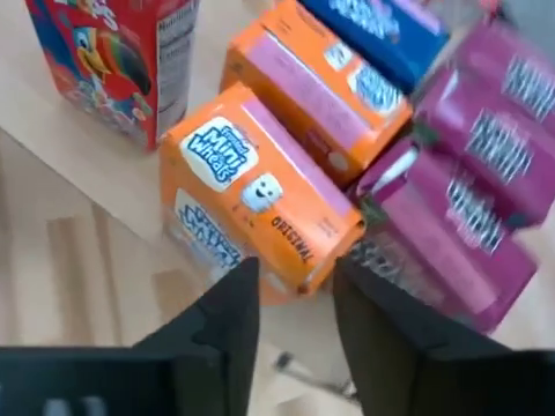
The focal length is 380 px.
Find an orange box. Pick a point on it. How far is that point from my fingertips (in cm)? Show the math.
Where the fingertips would meet: pixel (301, 275), depth ≈ 10.9 cm
Orange box: pixel (337, 104), depth ≈ 14.4 cm
Forward = object depth - fingertip depth = 14.4 - 10.9 = 3.5 cm
Right of the fingertips ≈ 1.7 cm
Down from the fingertips ≈ -6.0 cm
Distance = √(forward² + right² + down²) = √(3.5² + 1.7² + (-6.0)²) = 7.2 cm
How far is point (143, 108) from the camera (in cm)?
20.8
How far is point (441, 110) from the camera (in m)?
0.159
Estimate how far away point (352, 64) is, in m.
0.150
